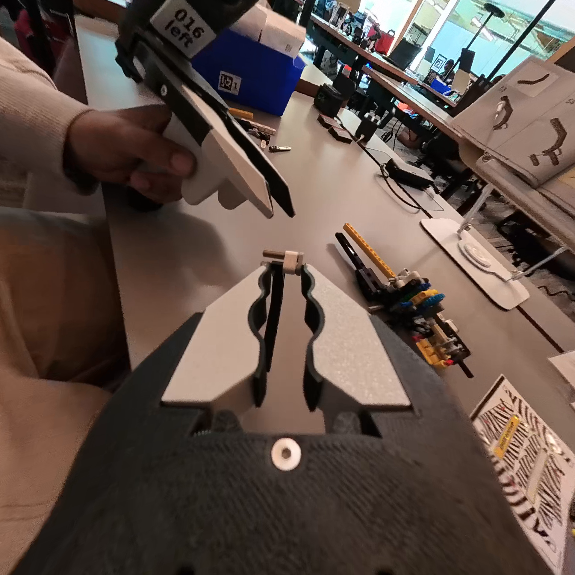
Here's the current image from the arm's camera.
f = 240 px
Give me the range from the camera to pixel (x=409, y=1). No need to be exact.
16 feet.

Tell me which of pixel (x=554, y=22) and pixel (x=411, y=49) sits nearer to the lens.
Pixel (x=411, y=49).

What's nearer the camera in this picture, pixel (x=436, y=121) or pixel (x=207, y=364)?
Pixel (x=207, y=364).

